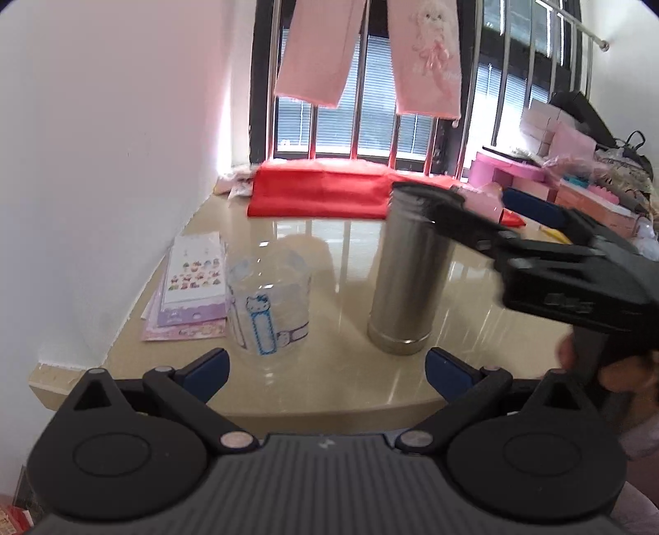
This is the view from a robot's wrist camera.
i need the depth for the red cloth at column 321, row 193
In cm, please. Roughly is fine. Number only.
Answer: 63
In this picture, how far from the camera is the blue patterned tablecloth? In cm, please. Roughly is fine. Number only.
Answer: Not in the image
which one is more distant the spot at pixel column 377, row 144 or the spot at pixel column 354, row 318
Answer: spot at pixel column 377, row 144
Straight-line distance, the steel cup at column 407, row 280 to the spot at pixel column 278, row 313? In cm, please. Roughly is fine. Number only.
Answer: 10
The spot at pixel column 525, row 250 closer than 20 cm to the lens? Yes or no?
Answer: Yes
